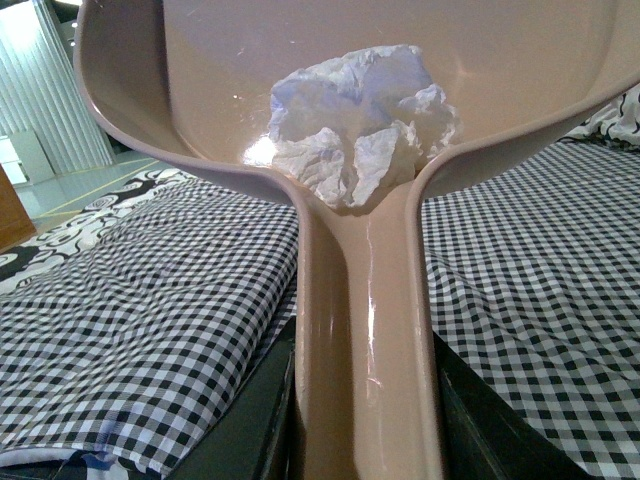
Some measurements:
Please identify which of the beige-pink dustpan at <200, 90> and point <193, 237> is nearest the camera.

beige-pink dustpan at <200, 90>

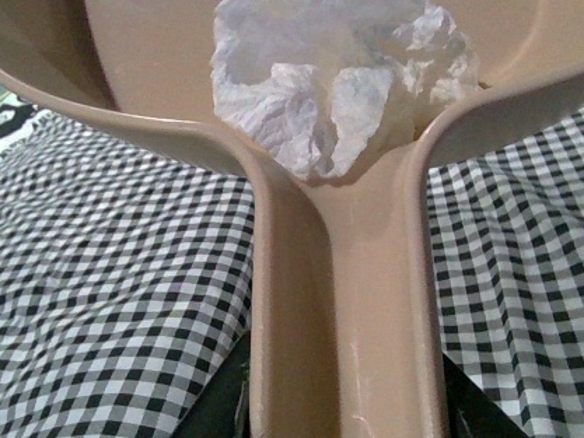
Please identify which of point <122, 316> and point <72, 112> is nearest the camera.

point <72, 112>

